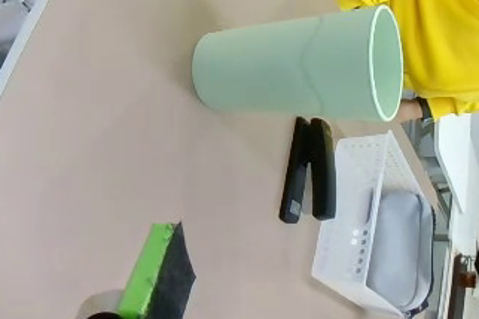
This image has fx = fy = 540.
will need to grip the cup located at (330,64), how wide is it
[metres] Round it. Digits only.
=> 0.07
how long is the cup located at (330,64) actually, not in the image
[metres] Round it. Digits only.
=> 0.18
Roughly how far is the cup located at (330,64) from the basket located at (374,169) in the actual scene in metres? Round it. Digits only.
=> 0.33
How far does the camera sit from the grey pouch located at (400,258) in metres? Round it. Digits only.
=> 0.76
